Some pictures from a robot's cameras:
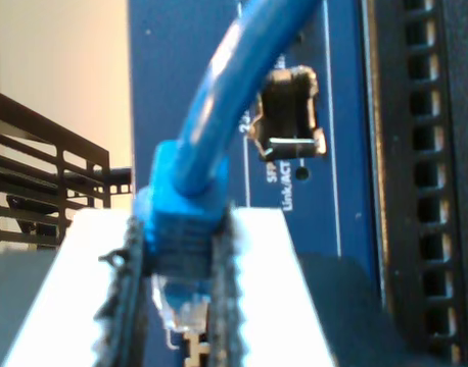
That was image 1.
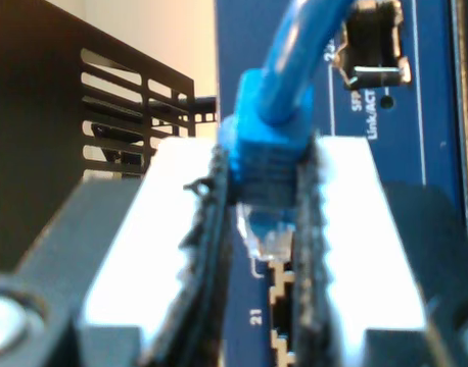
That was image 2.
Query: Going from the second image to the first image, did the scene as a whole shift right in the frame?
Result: no
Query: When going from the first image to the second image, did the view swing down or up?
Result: down
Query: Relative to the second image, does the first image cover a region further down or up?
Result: up
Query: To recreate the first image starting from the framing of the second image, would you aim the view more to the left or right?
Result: right
